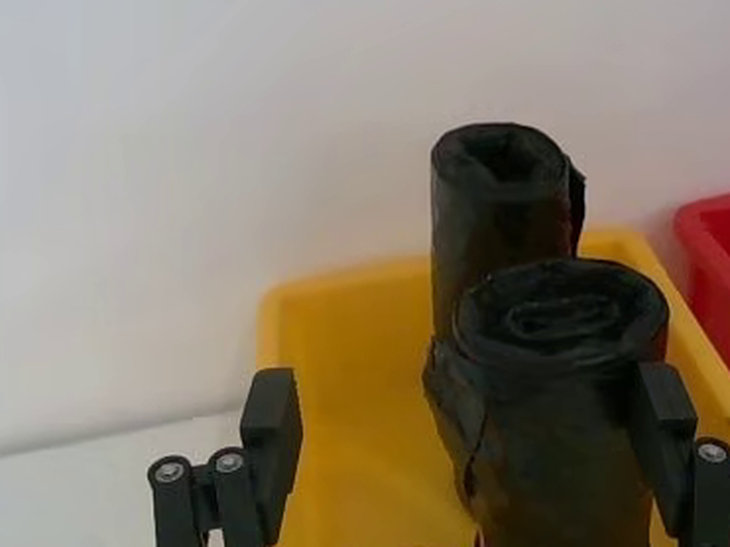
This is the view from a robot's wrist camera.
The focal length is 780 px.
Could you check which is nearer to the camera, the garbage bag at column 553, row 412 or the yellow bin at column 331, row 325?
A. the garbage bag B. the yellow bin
A.
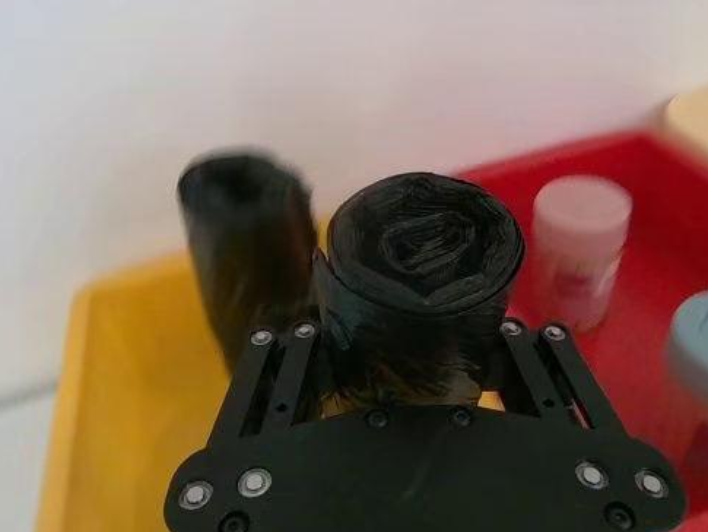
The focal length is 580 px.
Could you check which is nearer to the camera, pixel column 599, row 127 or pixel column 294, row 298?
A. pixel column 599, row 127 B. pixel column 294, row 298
B.
